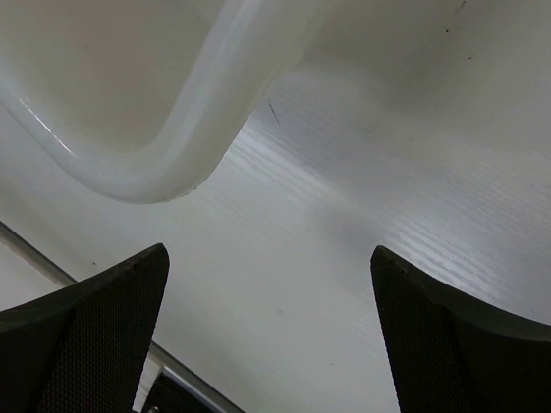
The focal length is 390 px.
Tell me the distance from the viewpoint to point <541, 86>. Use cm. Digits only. 17.2
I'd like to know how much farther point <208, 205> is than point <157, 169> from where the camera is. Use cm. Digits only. 16.2
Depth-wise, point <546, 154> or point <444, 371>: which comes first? point <444, 371>
